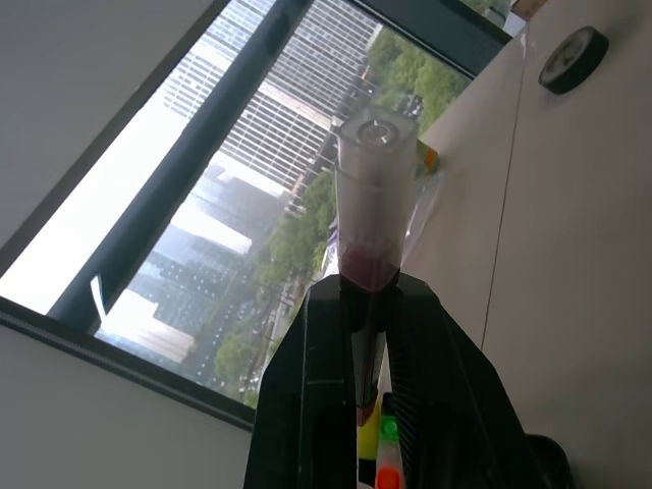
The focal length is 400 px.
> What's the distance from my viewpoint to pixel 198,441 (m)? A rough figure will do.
The depth is 0.56 m.
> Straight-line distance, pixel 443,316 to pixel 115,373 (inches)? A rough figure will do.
That's roughly 25 in.
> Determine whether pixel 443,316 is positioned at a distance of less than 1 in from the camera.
No
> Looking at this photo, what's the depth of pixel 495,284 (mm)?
Depth: 268 mm.
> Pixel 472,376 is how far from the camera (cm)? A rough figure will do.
7 cm, roughly.
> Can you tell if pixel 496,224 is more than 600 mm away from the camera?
No
